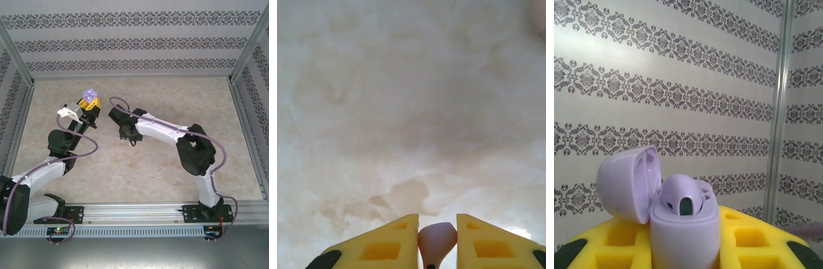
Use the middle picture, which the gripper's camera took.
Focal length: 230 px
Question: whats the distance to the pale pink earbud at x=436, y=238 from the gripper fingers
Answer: 0.5 cm

